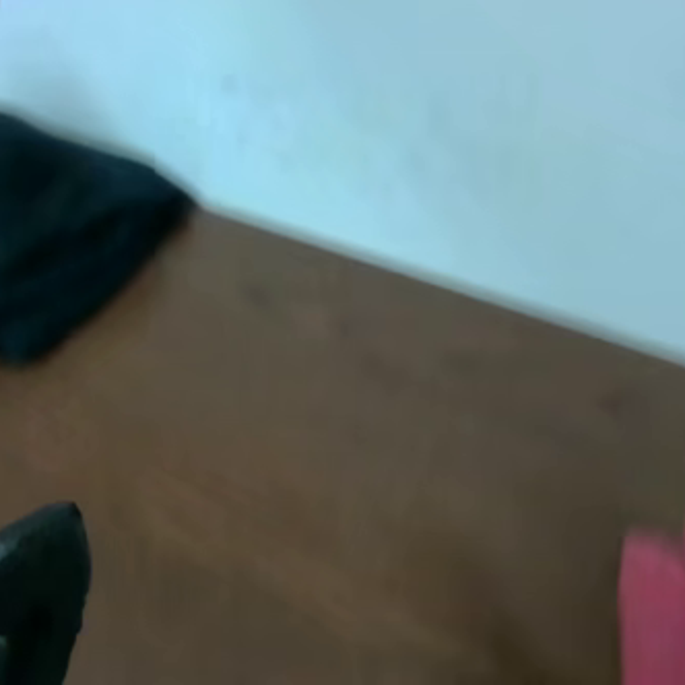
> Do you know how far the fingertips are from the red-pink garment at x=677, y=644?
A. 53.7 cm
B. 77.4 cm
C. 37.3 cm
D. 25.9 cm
C
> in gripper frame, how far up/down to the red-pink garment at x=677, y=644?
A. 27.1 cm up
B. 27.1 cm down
B
